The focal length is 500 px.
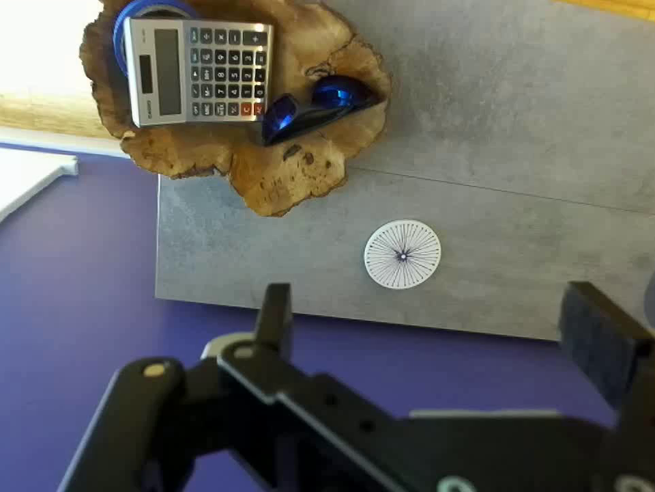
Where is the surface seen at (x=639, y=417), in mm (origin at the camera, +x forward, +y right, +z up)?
(86, 54, -30)

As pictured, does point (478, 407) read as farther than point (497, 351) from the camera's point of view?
No

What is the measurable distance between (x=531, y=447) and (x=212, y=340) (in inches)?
25.85

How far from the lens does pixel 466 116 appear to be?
609 millimetres

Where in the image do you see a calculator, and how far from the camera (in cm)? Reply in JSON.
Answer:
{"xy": [200, 71], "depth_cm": 51.0}

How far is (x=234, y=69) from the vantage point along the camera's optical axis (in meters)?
0.52

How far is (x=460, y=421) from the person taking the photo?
3.76 inches

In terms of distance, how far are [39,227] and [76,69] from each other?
0.54 metres

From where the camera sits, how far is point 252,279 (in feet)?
2.27

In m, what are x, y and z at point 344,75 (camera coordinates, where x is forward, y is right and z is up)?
(0.531, 0.018, 0.180)

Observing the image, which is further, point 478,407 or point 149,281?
point 149,281

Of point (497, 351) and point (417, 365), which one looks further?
point (497, 351)

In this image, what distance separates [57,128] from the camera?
1309mm

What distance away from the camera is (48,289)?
0.76 m

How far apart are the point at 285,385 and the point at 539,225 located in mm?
661

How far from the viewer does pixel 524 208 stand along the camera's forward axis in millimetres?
672

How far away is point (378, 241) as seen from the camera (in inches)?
26.38

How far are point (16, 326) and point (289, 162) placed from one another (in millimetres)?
443

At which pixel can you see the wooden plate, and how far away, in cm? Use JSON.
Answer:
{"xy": [293, 173], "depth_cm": 57.8}
